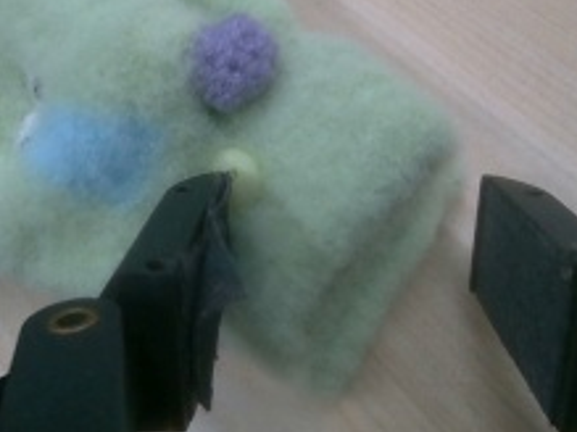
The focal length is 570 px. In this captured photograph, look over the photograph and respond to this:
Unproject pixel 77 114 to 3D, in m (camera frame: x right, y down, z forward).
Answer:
(-0.041, -0.020, 0.111)

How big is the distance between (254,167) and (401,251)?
0.128 ft

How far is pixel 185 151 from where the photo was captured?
10.0 cm

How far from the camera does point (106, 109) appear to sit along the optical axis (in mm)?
110

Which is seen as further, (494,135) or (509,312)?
(494,135)

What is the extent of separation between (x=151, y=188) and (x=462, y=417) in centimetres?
7.4

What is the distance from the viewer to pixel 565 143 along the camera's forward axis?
12.4 centimetres

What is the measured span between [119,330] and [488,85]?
0.10 meters

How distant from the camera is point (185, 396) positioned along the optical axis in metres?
0.07

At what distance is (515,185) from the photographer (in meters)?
0.09

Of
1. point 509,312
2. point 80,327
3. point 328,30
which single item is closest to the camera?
point 80,327

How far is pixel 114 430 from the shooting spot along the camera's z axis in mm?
50

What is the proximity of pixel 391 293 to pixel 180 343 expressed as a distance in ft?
0.21

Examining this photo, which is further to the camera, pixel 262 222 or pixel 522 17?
pixel 522 17

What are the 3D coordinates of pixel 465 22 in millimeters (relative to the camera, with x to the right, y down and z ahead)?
(44, -48, 139)

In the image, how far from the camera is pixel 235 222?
0.331 ft

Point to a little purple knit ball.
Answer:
[233,61]

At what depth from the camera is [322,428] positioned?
0.393ft
